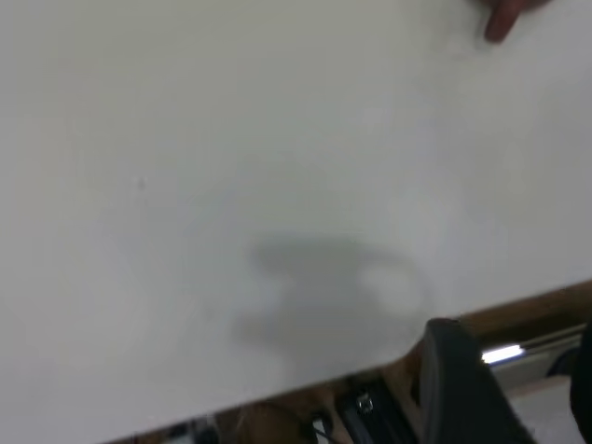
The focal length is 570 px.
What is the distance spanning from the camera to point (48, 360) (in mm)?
564

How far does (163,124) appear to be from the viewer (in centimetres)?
55.6

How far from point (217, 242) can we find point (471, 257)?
23.7 cm

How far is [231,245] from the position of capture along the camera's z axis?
547 millimetres

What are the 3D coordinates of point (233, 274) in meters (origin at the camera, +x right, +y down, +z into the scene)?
(-0.060, 0.051, 0.546)

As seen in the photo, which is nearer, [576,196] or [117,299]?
[576,196]

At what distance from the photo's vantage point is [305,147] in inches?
21.29

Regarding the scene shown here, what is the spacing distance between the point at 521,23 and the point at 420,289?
0.846 feet

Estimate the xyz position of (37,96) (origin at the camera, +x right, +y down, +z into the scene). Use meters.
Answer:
(-0.253, -0.123, 0.571)

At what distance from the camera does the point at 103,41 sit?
0.56m

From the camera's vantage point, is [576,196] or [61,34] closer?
[576,196]

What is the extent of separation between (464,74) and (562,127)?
9.9 centimetres

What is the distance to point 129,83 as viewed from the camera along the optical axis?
1.841 feet

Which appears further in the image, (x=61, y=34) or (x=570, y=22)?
(x=61, y=34)

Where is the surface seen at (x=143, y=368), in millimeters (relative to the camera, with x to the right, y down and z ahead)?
(-147, 142, 554)

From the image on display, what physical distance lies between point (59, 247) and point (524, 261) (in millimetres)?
440

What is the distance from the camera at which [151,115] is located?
1.831ft

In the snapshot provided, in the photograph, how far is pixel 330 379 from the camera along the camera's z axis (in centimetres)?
53.5

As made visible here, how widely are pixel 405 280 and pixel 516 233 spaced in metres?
0.11

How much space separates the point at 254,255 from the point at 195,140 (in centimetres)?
12.5

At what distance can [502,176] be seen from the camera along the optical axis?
0.52 m
